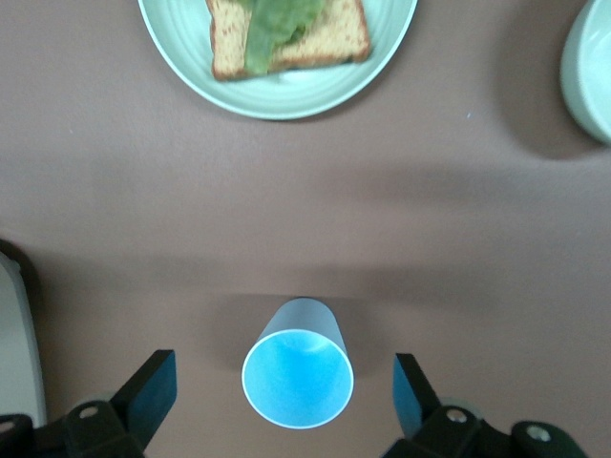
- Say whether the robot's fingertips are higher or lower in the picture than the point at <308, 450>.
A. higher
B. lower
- A.
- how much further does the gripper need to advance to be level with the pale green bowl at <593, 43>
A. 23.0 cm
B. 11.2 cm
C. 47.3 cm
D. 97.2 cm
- B.
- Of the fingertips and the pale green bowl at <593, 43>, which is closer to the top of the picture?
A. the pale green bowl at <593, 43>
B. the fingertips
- A.
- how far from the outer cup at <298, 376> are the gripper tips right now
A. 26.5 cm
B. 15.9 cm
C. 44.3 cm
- B.
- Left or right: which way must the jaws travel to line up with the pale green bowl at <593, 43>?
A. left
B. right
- B.
